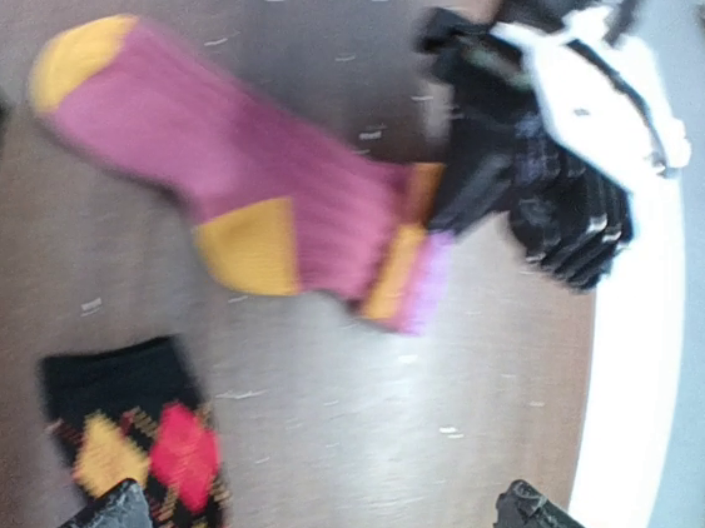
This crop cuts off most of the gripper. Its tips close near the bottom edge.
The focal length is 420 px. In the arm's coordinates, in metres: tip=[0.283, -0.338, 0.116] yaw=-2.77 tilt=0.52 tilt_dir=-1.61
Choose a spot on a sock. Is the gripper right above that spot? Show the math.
Sock: at (296, 214)
Spot straight below the gripper: (272, 412)
Offset right in the image ~ 0.010 m
Offset up in the image ~ 0.096 m
Image right, in the arm's axes = (cos(yaw), sin(yaw)) = (cos(-2.77), sin(-2.77)) = (-0.932, -0.363)
Image up, in the arm's axes = (-sin(yaw), cos(yaw)) = (0.363, -0.932)
Move = offset right * image right + offset up * image up = 0.010 * (-0.932, -0.363) + 0.096 * (0.363, -0.932) = (0.026, -0.093) m
Target = tip + move = (0.283, -0.338) + (0.026, -0.093) = (0.309, -0.431) m
Distance to move = sqrt(0.026**2 + (-0.093)**2) = 0.097 m
Lined up (within 0.02 m)? 0.097 >= 0.02, so no
